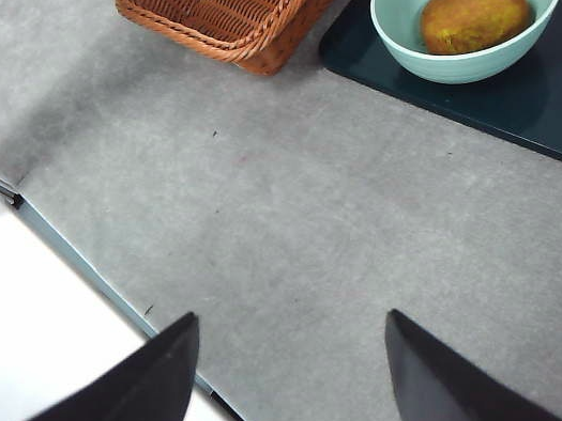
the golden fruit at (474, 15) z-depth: 31.5 centimeters
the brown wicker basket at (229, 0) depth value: 47.9 centimeters
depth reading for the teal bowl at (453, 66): 30.3 centimeters
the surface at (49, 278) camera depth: 41.7 centimeters
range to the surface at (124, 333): 36.7 centimeters
